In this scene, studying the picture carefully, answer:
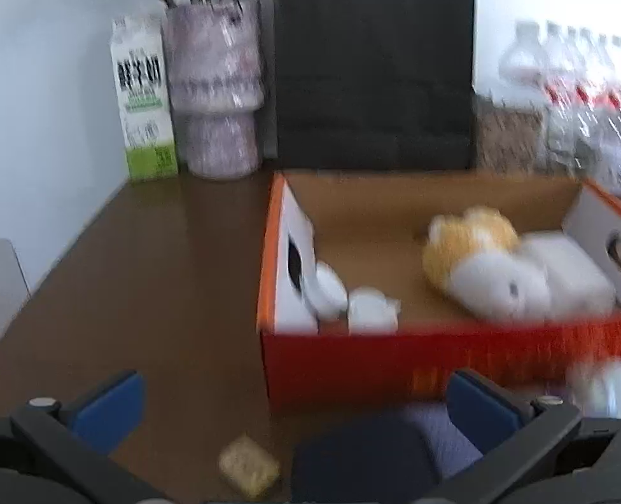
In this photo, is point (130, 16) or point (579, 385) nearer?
point (579, 385)

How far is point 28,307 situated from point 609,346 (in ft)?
1.577

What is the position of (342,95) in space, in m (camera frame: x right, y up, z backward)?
(0.041, 0.200, -0.581)

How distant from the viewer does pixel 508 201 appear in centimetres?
46.0

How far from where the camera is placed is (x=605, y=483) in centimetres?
5.7

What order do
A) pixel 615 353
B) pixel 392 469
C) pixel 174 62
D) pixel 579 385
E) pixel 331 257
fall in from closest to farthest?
pixel 392 469, pixel 579 385, pixel 615 353, pixel 331 257, pixel 174 62

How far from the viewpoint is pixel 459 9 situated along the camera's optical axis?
1.674 feet

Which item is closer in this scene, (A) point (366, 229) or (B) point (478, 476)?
(B) point (478, 476)

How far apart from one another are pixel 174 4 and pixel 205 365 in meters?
0.451

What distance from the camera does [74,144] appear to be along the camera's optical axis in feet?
2.403

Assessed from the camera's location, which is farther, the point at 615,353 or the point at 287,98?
the point at 287,98

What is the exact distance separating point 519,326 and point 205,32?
0.486 metres

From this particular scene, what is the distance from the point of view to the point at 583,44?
1.951 feet

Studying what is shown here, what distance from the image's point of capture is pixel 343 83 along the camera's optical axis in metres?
0.574

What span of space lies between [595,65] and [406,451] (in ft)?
2.239

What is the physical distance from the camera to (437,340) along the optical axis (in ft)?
0.842

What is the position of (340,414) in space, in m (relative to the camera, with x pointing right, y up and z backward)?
(0.020, -0.104, -0.291)

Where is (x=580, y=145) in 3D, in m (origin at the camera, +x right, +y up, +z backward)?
(0.393, 0.154, -0.600)

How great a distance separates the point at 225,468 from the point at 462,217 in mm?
341

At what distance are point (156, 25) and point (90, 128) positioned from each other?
243 millimetres

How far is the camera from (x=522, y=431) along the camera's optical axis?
0.080 meters

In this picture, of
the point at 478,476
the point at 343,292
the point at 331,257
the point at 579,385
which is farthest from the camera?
the point at 331,257

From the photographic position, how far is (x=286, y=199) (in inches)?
16.76
